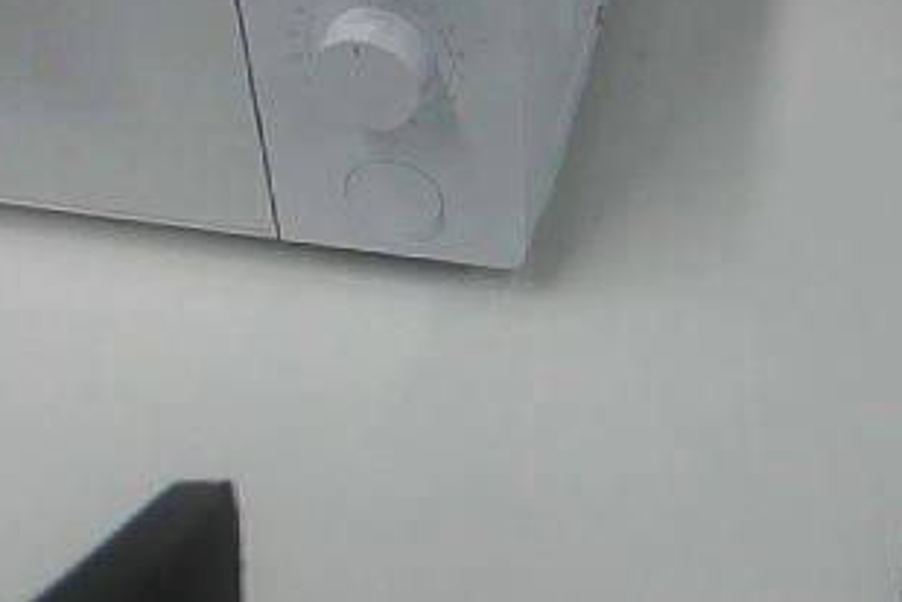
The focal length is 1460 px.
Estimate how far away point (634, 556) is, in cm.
30.3
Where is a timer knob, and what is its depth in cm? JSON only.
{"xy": [378, 65], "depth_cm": 29.6}
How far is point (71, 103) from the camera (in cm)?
33.1
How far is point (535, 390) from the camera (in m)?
0.331
